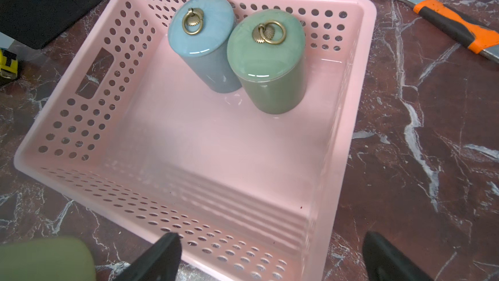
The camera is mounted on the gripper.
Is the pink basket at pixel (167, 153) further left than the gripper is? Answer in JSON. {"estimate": true}
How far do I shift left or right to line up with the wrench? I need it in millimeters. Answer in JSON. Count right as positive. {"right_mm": 233}
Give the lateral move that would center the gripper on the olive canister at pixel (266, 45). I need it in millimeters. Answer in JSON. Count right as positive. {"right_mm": -5}
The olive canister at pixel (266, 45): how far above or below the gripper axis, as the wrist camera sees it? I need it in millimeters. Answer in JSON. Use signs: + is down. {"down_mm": -75}
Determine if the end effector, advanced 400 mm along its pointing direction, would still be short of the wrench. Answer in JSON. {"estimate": false}
